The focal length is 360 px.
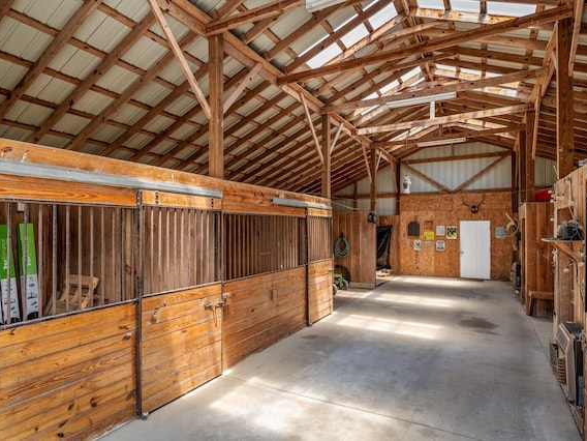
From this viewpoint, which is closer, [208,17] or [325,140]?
[208,17]

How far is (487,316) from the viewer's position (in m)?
6.58

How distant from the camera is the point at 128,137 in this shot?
18.4 feet

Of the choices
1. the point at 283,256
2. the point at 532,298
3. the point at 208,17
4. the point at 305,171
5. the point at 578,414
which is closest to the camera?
the point at 578,414

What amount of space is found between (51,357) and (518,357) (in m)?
4.84

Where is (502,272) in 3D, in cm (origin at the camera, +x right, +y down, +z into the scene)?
(625, 156, 1114)

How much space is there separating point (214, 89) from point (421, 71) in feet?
17.3

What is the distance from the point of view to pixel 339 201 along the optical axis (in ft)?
46.7

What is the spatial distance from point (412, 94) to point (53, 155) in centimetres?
525

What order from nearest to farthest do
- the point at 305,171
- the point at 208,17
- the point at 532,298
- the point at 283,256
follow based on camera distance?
1. the point at 208,17
2. the point at 283,256
3. the point at 532,298
4. the point at 305,171

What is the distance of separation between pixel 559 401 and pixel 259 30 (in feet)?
16.1

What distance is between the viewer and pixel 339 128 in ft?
24.3

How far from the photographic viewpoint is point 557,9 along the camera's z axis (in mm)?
4020

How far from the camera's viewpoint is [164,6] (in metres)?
3.54

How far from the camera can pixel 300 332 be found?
543cm

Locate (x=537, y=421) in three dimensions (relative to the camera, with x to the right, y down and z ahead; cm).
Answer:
(194, 160, 297)

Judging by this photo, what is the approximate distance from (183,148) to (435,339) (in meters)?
5.22

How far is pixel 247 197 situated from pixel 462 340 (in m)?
3.56

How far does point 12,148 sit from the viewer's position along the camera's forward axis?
2126 mm

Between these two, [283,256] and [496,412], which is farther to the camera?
[283,256]

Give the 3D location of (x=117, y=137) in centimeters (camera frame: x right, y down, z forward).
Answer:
(-282, -133, 571)

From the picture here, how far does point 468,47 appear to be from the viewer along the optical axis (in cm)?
596

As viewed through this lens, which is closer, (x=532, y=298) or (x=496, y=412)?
(x=496, y=412)
